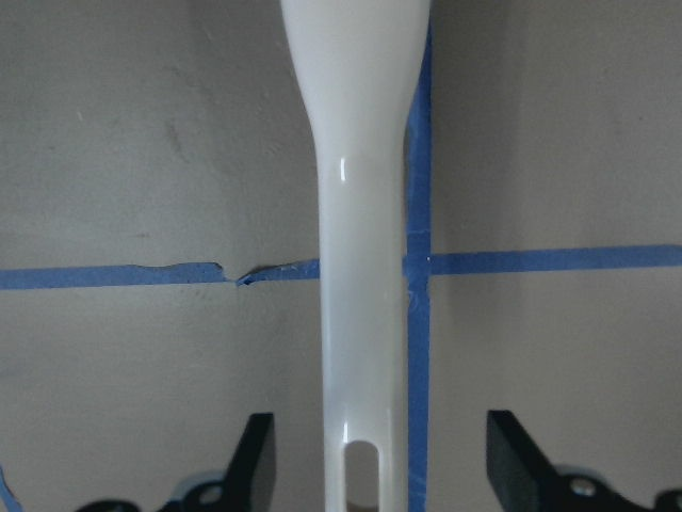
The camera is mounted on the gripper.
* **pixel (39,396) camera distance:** 25.1 centimeters.
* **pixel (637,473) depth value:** 25.2 centimeters.
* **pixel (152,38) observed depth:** 17.4 centimeters.
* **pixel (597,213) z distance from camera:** 19.3 centimeters.
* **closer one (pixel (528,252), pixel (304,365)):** Pixel (528,252).
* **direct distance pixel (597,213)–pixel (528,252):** 3.0 centimeters.
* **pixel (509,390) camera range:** 23.3 centimeters.
